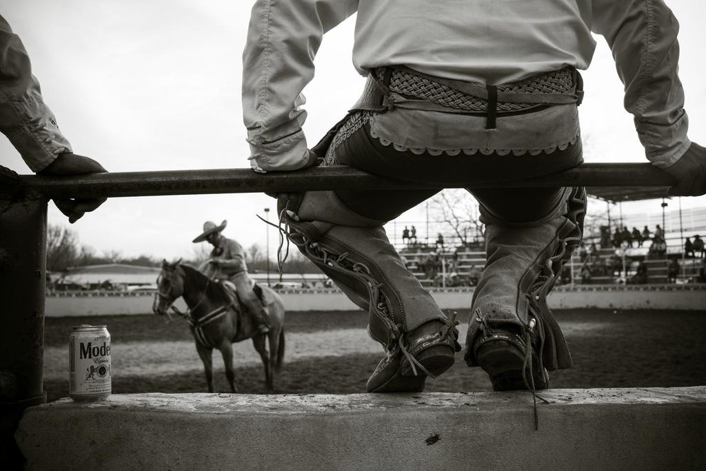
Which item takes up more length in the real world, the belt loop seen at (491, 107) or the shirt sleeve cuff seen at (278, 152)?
The shirt sleeve cuff
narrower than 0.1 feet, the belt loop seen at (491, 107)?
Yes
